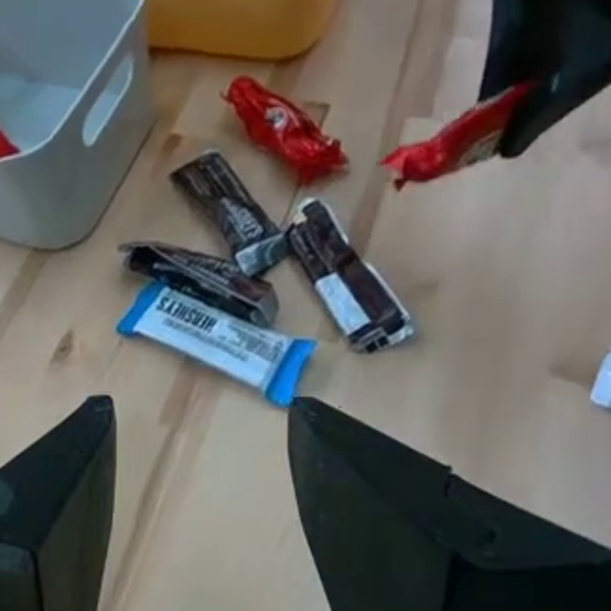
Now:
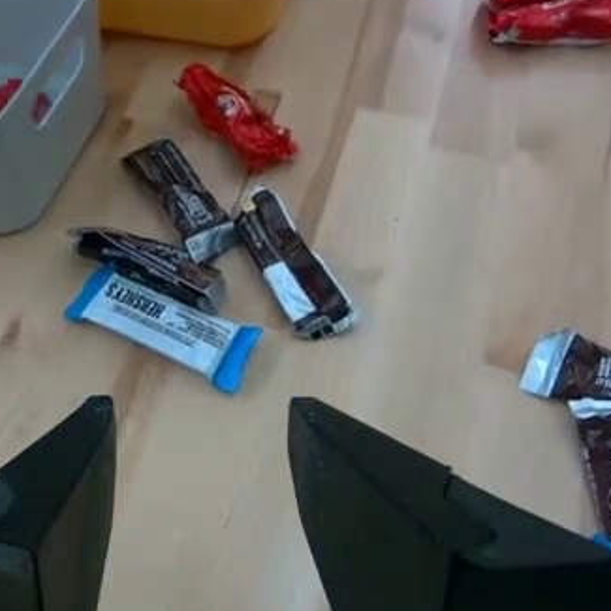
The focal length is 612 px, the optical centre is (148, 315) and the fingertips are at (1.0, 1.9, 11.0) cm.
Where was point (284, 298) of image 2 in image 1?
[337, 310]
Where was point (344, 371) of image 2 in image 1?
[401, 384]
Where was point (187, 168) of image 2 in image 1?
[235, 181]
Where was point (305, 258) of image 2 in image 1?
[358, 270]
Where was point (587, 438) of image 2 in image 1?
out of view
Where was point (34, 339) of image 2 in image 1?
[87, 353]
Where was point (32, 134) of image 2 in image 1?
[82, 152]
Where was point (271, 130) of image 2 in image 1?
[320, 141]
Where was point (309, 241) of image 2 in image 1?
[361, 253]
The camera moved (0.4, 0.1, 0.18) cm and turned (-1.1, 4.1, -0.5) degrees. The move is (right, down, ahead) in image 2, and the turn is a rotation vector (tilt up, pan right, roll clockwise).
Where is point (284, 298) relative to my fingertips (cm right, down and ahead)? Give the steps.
In image 1: (337, 310)
Lens distortion: small
Without the rotation = (337, 310) rotated by (1.1, -4.1, 0.5) degrees = (290, 300)
Shift in x = 290 − 284 = 6 px, too small to triangulate
Depth by eye ≈ 28.7 cm
Right of the camera = (x − centre x) × depth ÷ focal length = (284 − 148) × 28.7 ÷ 612 = 6.4 cm
Down from the camera = (y − centre y) × depth ÷ focal length = (298 − 315) × 28.7 ÷ 612 = -0.8 cm
From the fingertips = (right, down, depth) − fingertips = (6.4, -0.8, 28.7) − (1.0, 1.9, 11.0) = (5.4, -2.7, 17.7) cm
Would the fingertips close on that exact spot? no
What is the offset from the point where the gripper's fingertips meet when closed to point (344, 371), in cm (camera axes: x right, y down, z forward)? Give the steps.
In image 1: (401, 384)
Lens distortion: small
Without the rotation = (401, 384) rotated by (1.1, -4.1, 0.5) degrees = (350, 372)
Shift in x = 350 − 344 = 6 px, too small to triangulate
Depth by eye ≈ 27.8 cm
Right of the camera = (x − centre x) × depth ÷ focal length = (344 − 148) × 27.8 ÷ 612 = 8.9 cm
Down from the camera = (y − centre y) × depth ÷ focal length = (371 − 315) × 27.8 ÷ 612 = 2.5 cm
From the fingertips = (right, down, depth) − fingertips = (8.9, 2.5, 27.8) − (1.0, 1.9, 11.0) = (7.9, 0.6, 16.8) cm
Would the fingertips close on that exact spot? no
